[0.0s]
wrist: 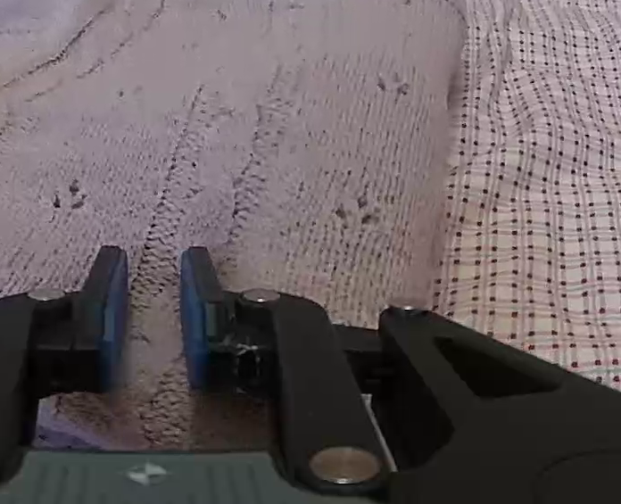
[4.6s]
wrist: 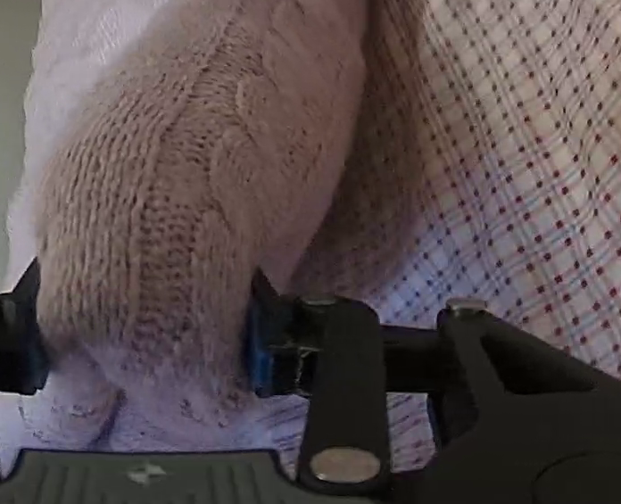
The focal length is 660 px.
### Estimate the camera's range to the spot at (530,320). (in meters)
0.173

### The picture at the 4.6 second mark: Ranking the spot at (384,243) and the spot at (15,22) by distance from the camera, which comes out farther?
spot at (15,22)

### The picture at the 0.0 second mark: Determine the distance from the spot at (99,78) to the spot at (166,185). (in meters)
0.057

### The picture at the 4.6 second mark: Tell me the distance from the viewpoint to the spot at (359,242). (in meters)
0.246

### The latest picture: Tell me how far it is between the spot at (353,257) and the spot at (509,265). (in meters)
0.076

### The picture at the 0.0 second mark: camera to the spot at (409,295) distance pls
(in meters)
0.141

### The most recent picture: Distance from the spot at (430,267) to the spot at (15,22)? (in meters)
3.078

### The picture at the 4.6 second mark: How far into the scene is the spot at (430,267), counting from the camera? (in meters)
0.212

